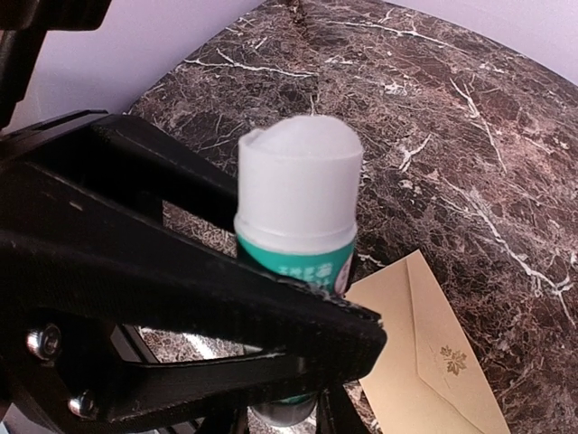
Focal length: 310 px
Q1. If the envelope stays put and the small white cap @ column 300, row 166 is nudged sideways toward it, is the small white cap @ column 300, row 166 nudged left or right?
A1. Right.

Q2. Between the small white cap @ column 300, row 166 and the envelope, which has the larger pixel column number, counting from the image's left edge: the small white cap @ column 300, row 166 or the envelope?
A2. The envelope.

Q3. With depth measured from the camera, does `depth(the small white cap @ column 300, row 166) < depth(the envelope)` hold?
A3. Yes.

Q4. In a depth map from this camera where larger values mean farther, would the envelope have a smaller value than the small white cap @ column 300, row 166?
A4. No.

